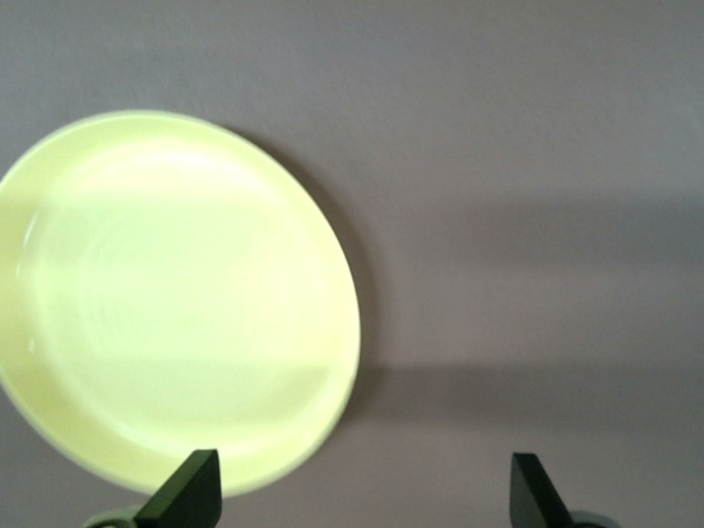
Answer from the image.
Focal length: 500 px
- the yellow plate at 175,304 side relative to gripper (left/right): left
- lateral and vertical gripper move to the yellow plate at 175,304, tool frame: left 10.0 centimeters and up 4.1 centimeters
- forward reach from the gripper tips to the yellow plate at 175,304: 8.3 centimeters
